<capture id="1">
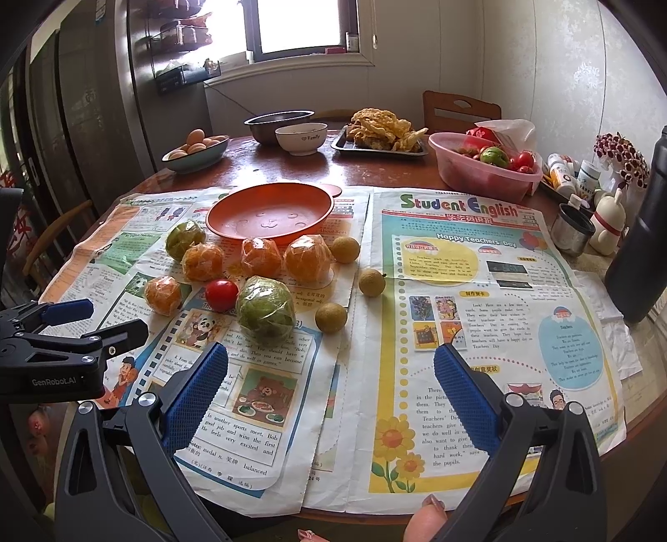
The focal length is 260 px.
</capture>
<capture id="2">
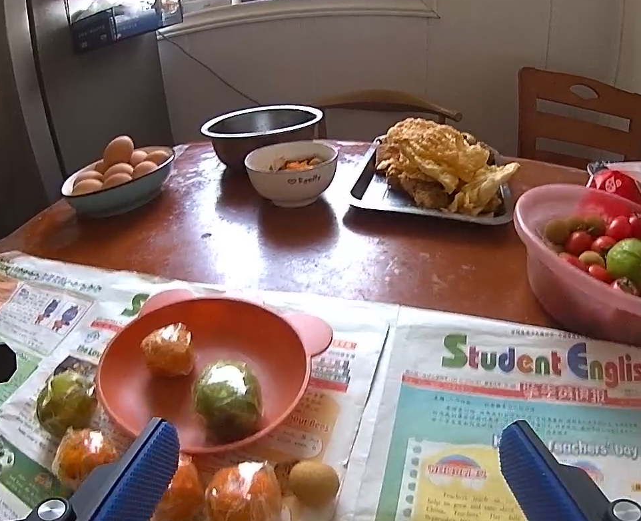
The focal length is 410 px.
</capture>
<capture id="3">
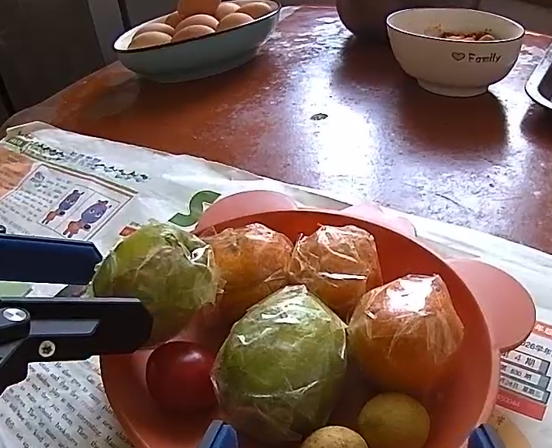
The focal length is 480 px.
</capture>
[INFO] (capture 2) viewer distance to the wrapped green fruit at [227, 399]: 8.6 in
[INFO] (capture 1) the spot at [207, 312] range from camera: 8.4 in
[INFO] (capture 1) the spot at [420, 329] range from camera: 7.5 in
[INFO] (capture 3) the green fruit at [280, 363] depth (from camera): 5.7 in
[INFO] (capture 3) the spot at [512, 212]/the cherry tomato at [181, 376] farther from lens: the spot at [512, 212]
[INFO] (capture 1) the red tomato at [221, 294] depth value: 8.0 in
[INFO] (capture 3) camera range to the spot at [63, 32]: 33.9 in
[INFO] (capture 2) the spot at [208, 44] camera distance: 47.2 in
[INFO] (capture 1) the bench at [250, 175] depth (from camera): 17.5 in
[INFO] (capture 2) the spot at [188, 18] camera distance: 45.4 in
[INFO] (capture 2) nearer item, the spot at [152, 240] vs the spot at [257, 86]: the spot at [152, 240]
